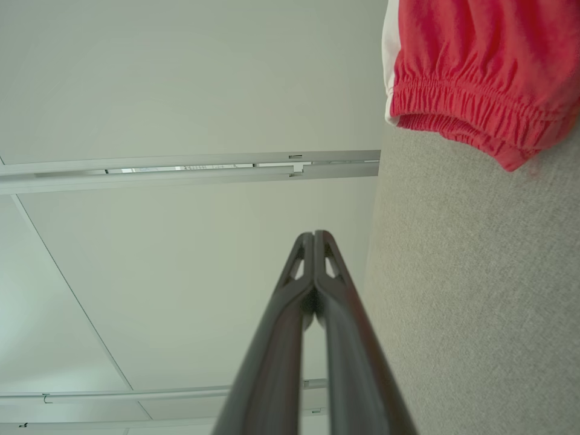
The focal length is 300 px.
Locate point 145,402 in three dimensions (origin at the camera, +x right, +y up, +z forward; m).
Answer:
(-0.673, -0.863, 1.386)

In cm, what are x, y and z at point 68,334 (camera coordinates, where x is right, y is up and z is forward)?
(-83.3, -44.1, 112.2)

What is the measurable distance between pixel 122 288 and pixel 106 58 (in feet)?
2.30

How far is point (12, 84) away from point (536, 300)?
1026 millimetres

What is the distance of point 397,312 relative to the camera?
0.35 m

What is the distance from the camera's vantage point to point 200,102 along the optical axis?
71.5 centimetres

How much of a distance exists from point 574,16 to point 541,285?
12.6 centimetres

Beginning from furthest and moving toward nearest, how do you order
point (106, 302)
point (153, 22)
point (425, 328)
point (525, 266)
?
point (106, 302) → point (153, 22) → point (425, 328) → point (525, 266)

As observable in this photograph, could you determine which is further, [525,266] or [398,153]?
[398,153]

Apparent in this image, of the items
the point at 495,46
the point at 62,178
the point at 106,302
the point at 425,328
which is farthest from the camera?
the point at 106,302

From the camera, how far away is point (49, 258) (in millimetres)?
937

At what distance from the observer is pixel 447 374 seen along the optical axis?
24.0 centimetres

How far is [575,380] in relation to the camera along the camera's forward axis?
0.13 m

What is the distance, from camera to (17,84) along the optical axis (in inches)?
27.36

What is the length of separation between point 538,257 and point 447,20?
0.13 metres

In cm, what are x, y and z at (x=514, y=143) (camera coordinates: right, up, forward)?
(9.5, 3.1, 11.9)

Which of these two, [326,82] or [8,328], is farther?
[8,328]

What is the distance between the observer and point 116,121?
738mm

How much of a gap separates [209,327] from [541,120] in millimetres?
1161

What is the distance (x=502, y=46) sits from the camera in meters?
0.11

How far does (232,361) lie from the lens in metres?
1.21

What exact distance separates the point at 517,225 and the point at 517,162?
47 millimetres
